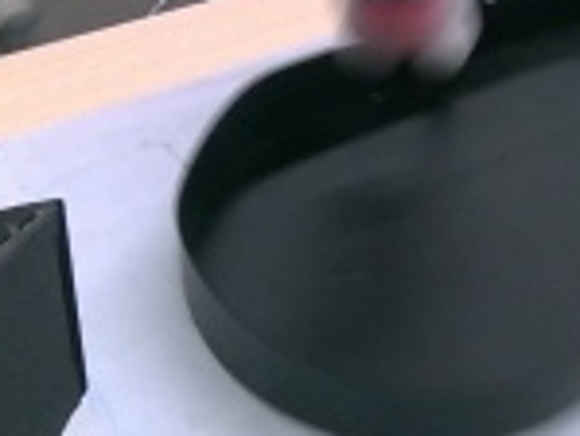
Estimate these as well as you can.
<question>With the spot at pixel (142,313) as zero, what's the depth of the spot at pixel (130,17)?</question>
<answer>Around 1.36 metres</answer>
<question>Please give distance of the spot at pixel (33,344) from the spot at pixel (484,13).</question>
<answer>Around 0.31 metres</answer>
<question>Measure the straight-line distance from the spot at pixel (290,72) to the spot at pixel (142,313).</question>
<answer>Around 0.10 metres</answer>
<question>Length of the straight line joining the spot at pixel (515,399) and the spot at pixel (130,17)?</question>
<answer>Around 1.52 metres</answer>
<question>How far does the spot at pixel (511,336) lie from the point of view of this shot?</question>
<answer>Around 0.26 metres</answer>
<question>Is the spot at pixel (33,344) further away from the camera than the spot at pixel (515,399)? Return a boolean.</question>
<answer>False</answer>
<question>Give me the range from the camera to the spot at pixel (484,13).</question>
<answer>Around 0.35 metres</answer>
